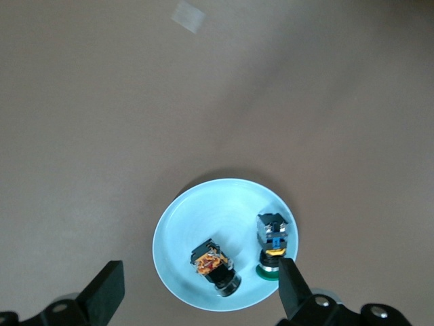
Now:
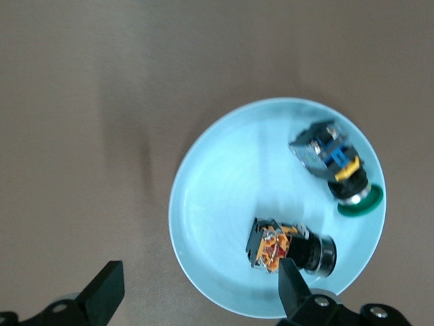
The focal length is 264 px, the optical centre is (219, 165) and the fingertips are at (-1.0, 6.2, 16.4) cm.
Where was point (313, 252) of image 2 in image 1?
[226, 279]
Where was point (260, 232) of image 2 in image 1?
[208, 248]
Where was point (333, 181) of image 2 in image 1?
[264, 252]
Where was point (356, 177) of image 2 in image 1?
[276, 258]
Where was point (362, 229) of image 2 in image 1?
[260, 287]
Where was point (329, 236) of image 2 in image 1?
[241, 277]
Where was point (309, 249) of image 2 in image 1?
[225, 276]
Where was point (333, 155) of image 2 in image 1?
[274, 239]
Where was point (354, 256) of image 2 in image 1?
[246, 297]
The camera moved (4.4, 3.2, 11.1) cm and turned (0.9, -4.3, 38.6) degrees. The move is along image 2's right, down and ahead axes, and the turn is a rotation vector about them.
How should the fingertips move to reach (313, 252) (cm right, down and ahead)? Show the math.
Same point in image 1: (226, 279)
Lens distortion: small
Without the rotation = (226, 279) rotated by (-0.9, 4.3, -38.6) degrees = (317, 249)
Disparity in x = 317 - 313 = 4 px, too small to triangulate
Depth ≈ 20.9 cm
Right of the camera = (x - centre x) * depth / focal length = (313 - 219) * 20.9 / 264 = 7.4 cm
Down from the camera = (y - centre y) * depth / focal length = (252 - 165) * 20.9 / 264 = 6.9 cm
From the fingertips = (right, down, depth) - fingertips = (7.4, 6.9, 20.9) - (-1.0, 6.2, 16.4) = (8.4, 0.7, 4.5) cm
Between the fingers? no
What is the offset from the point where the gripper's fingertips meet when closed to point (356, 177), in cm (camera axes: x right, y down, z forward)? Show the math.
Same point in image 1: (276, 258)
Lens distortion: small, but the parallax is too slight for a reliable depth
Depth ≈ 20.2 cm
Right of the camera = (x - centre x) * depth / focal length = (356 - 219) * 20.2 / 264 = 10.5 cm
Down from the camera = (y - centre y) * depth / focal length = (177 - 165) * 20.2 / 264 = 0.9 cm
From the fingertips = (right, down, depth) - fingertips = (10.5, 0.9, 20.2) - (-1.0, 6.2, 16.4) = (11.5, -5.3, 3.8) cm
Between the fingers? no
